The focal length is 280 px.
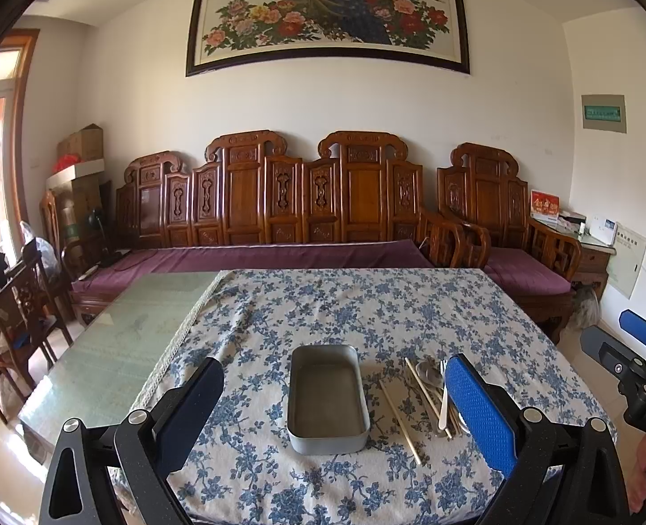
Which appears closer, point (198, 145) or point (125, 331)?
point (125, 331)

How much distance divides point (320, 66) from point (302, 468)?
1802mm

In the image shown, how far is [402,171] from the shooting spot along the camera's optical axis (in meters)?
1.500

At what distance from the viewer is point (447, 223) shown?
1107mm

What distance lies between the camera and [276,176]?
153.9cm

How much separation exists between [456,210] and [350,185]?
670mm

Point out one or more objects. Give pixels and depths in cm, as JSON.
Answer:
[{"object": "metal tray", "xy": [328, 442], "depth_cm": 32.4}, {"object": "single chopstick", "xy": [400, 422], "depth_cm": 38.9}, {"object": "floral tablecloth", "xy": [335, 308], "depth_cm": 73.4}]

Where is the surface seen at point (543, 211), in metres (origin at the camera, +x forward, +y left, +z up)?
(1.451, -1.535, 0.390)

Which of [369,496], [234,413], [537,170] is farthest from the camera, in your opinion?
[537,170]

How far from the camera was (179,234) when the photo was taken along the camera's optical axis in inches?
63.38

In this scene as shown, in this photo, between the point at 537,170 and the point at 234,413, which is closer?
the point at 234,413

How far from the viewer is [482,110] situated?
1.364 meters

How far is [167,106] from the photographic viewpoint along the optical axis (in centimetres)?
142.3

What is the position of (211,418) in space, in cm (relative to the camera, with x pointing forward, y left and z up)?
(39.9, 20.0, -27.0)

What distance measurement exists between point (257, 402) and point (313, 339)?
208 mm

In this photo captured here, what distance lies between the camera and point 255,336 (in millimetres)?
623

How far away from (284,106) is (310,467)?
1686 mm

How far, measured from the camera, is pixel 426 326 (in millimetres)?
644
